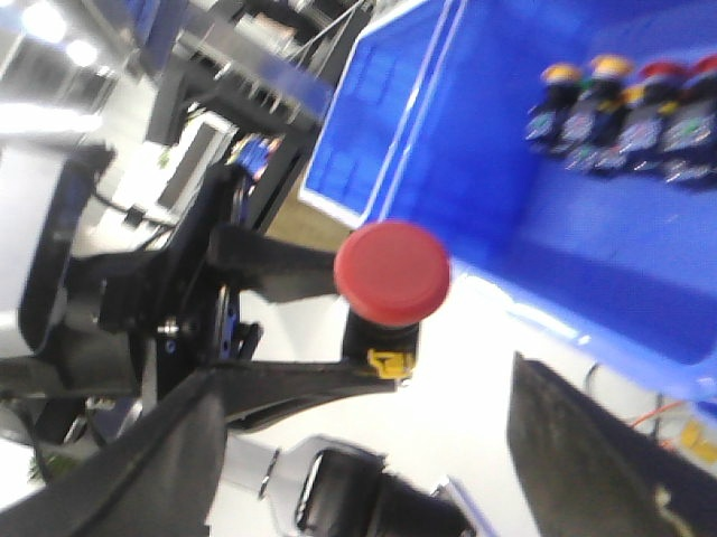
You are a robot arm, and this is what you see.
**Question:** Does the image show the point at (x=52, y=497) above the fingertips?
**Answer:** no

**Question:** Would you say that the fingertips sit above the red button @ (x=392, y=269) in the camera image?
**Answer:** no

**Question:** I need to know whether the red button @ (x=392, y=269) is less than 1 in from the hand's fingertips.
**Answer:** no

